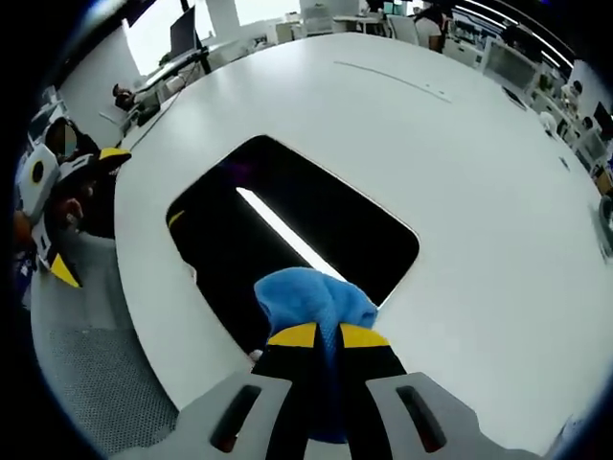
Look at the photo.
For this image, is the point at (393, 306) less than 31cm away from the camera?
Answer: yes
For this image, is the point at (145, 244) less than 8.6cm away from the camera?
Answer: no
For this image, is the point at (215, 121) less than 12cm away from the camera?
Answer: no
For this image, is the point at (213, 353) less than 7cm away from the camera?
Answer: no
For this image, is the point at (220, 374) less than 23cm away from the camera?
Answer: yes
